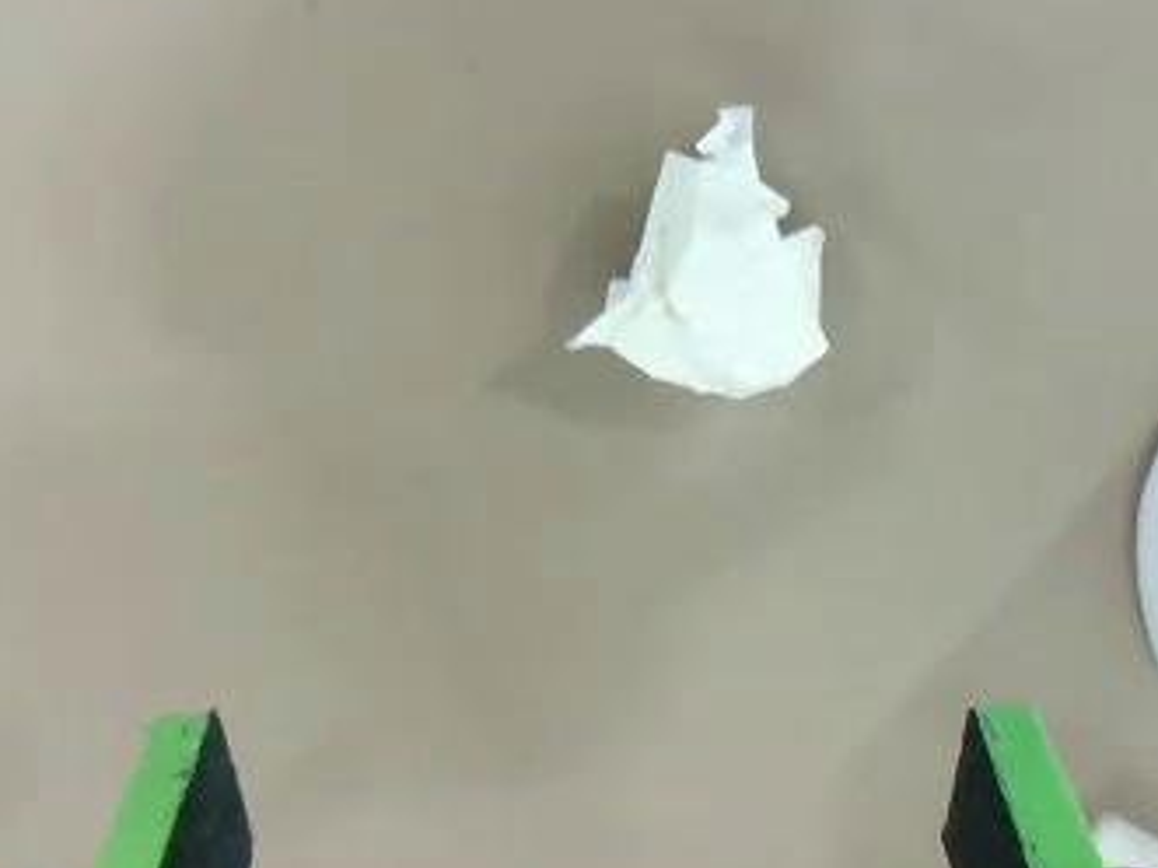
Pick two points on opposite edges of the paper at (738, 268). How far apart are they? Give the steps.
Actual size ≈ 4.0 cm
Edge pixels: (645, 220), (816, 308)
Size in the image = √((816 - 645)² + (308 - 220)²) = 192 px
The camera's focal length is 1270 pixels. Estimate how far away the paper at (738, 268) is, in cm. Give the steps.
Distance from the camera = focal length · actual size / size in the image = 1270 · 4.0 / 192 = 26.5 cm
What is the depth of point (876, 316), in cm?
30.2
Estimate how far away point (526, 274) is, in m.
0.284
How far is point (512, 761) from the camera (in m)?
0.335
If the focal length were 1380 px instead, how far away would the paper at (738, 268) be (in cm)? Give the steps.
Distance from the camera = focal length · actual size / size in the image = 1380 · 4.0 / 192 = 28.8 cm
